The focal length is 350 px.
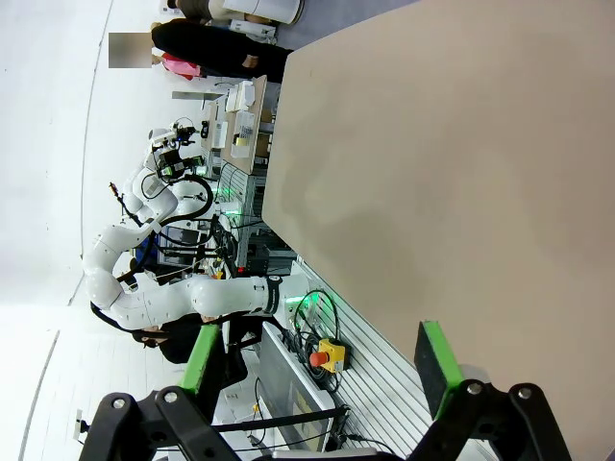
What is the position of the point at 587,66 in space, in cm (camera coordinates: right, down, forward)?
(30.2, -18.2, 25.6)

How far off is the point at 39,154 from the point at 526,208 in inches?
229.05

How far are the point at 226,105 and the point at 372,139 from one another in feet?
7.546

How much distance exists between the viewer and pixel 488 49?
0.384 meters

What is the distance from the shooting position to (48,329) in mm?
3192

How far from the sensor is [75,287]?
467.1 centimetres

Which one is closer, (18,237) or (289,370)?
(289,370)

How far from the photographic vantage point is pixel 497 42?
369 millimetres

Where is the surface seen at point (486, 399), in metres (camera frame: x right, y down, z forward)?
(0.057, 0.052, 0.093)

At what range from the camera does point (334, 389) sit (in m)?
0.985

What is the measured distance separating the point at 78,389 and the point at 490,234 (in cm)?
327.2

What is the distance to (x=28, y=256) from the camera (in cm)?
430.3

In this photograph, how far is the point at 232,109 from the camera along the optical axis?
2330mm

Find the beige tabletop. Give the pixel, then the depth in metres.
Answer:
(461,144), 0.440 metres

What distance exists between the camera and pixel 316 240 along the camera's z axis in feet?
2.734

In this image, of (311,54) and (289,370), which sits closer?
(311,54)

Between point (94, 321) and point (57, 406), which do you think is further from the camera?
point (94, 321)

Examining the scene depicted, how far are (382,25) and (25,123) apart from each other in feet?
18.535
